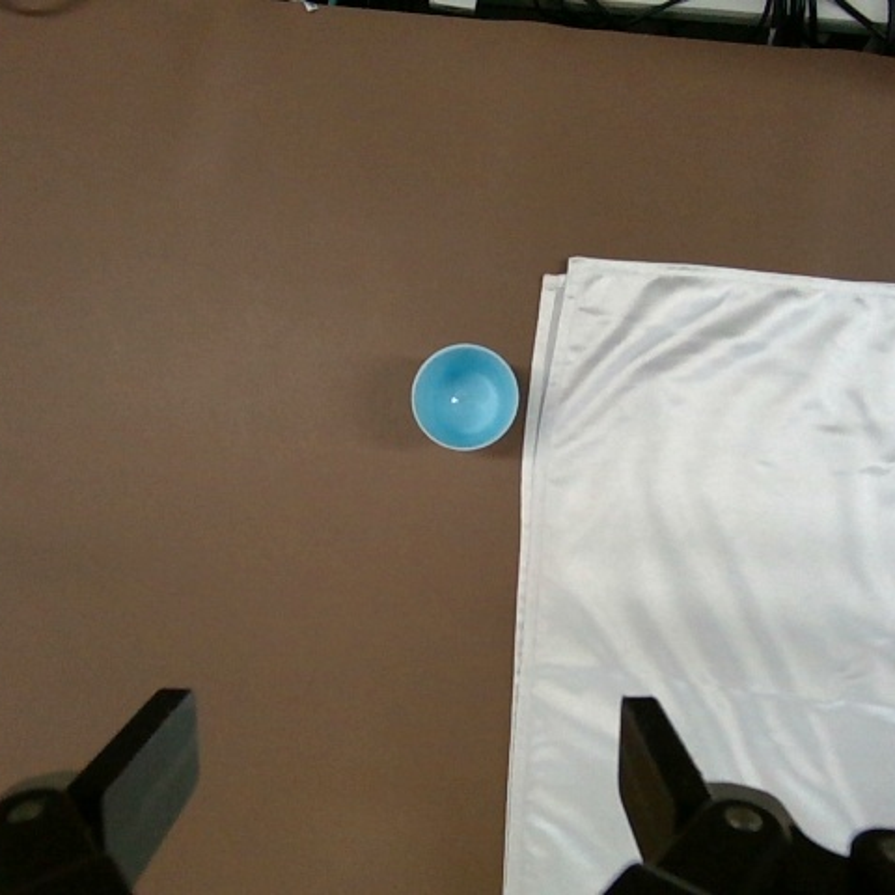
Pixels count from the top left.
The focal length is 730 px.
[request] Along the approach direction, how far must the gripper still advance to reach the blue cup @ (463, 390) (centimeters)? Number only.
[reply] 44.1
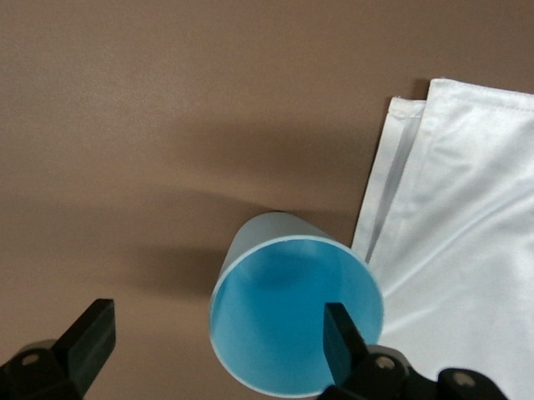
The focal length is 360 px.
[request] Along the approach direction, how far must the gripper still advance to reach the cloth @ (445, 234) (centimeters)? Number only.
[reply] 7.1
